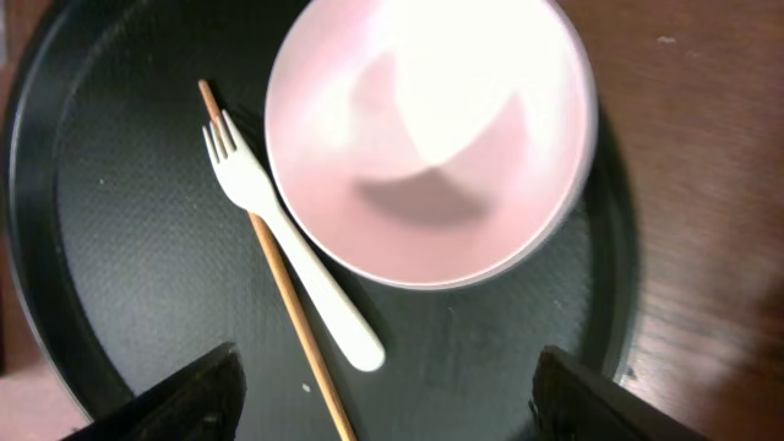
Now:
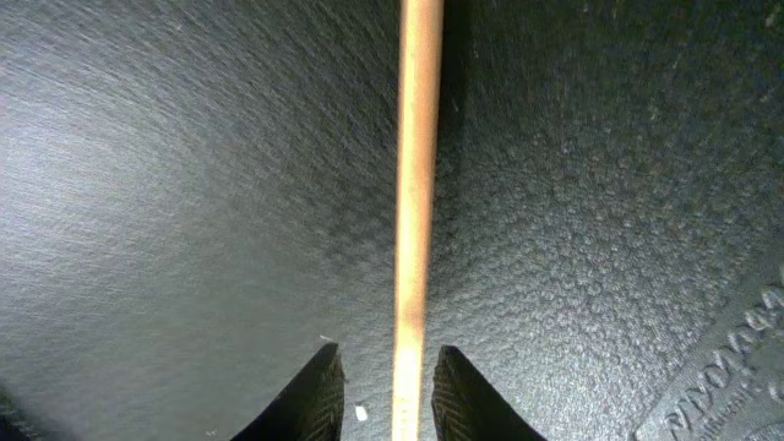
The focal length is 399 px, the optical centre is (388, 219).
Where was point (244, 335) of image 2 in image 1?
[247, 351]
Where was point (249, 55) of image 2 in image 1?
[220, 223]
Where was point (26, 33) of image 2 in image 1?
[144, 236]
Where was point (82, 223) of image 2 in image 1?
[171, 310]
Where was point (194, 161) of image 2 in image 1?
[209, 270]
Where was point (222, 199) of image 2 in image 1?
[223, 284]
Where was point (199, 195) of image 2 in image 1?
[214, 285]
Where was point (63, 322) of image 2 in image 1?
[169, 365]
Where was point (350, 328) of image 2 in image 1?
[291, 335]
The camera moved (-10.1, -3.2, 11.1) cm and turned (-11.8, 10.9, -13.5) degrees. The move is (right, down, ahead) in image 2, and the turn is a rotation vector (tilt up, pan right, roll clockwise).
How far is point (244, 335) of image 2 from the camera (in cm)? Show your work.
In image 1: (247, 351)
Lens distortion: small
With the camera's turn undone = (247, 351) rotated by (11.8, -10.9, 13.5) degrees = (143, 226)
Disparity in y = 226 - 335 = -109 px
Pixels from centre = 226 - 219 = 7 px
Depth = (focal length × move down - pixels from centre × move ahead) / disparity = (399 × (-3.2) - 7 × 11.1) / (-109) = (-1276.8 - 77.7) / (-109) = -1354.5 / (-109) = 12.4 cm
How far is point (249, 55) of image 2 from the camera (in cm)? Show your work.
In image 1: (220, 223)
Lens distortion: small
With the camera's turn undone = (220, 223) rotated by (11.8, -10.9, 13.5) degrees = (130, 81)
Disparity in x = 130 - 249 = -119 px
Pixels from centre = 130 - 388 = -258 px
Depth = (focal length × move right - pixels from centre × move ahead) / disparity = (399 × (-10.1) - (-258) × 11.1) / (-119) = (-4029.9 - (-2863.8)) / (-119) = -1166.1 / (-119) = 9.8 cm
